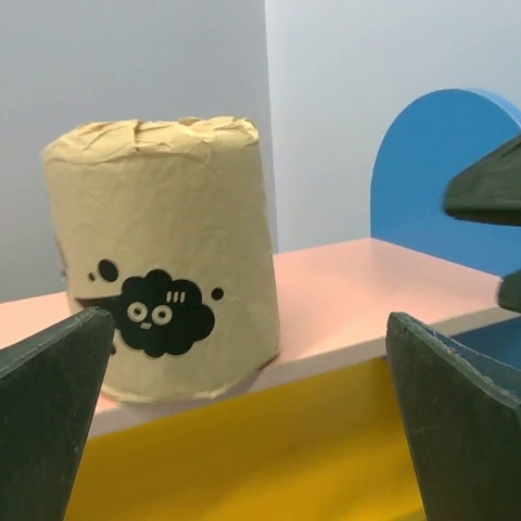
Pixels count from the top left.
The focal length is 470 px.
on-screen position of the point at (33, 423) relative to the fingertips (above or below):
below
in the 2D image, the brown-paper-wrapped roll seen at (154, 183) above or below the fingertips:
above
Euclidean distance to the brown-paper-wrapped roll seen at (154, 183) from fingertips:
6.9 cm
